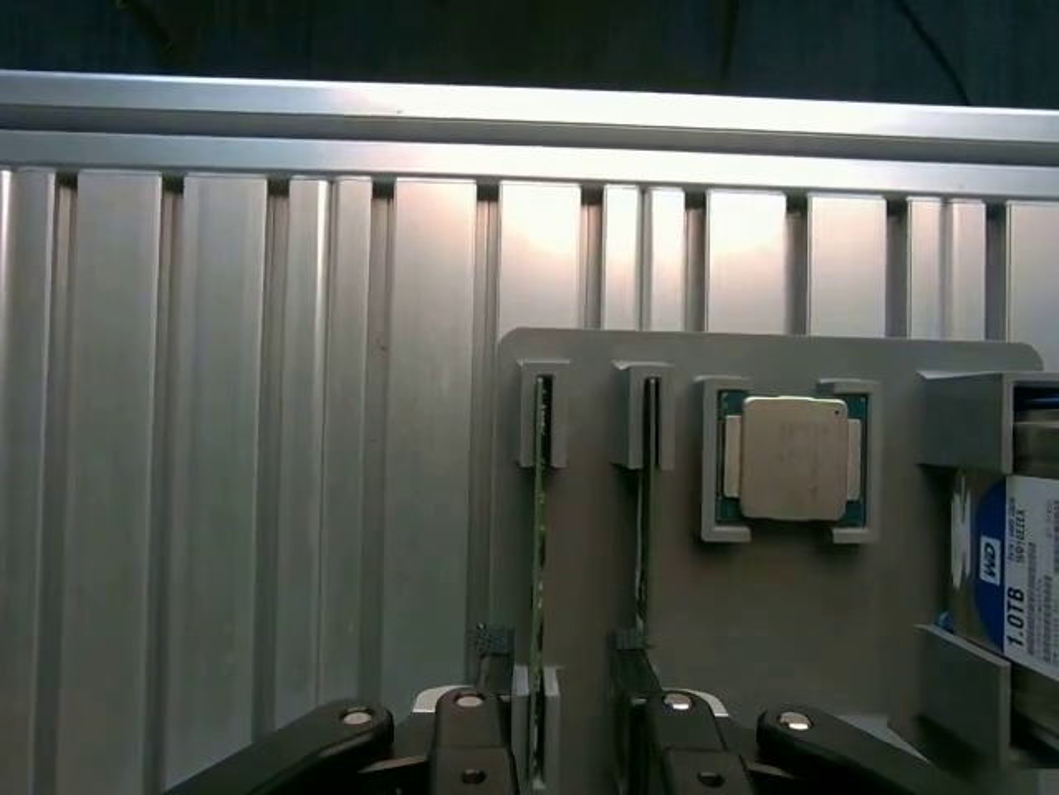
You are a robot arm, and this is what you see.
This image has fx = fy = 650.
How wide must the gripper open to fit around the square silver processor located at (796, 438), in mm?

38 millimetres

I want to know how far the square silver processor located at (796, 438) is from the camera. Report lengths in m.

0.227 metres

